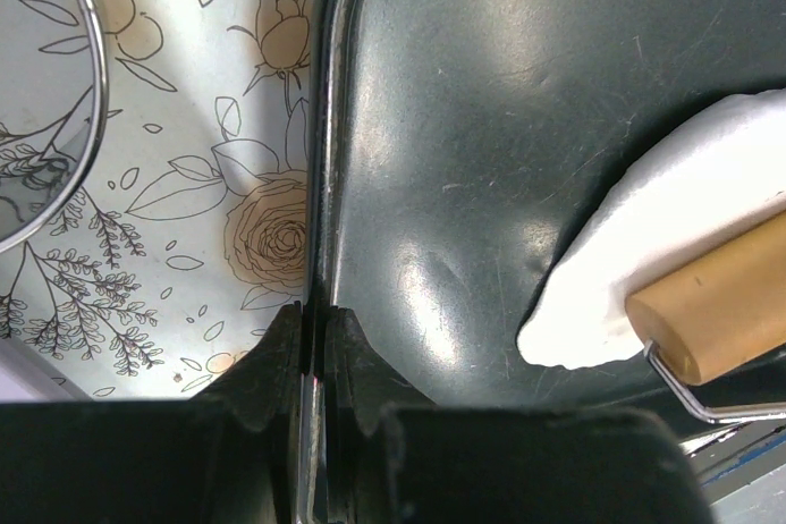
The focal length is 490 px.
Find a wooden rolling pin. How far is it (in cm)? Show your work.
Position in the image: (719, 313)
Edge pixels: (711, 252), (766, 351)
Size in pixels = √((766 - 711)² + (351 - 252)²) = 113 px
Actual size ≈ 3.9 cm
Distance = focal length × actual size / size in pixels = 490 × 3.9 / 113 = 16.9 cm
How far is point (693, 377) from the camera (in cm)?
18.0
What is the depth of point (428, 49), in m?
0.12
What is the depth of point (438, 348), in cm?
19.1
